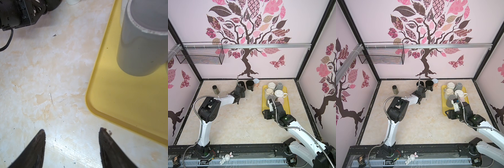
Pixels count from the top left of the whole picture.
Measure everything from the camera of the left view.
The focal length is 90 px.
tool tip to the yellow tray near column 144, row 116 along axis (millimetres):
60
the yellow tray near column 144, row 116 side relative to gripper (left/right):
right
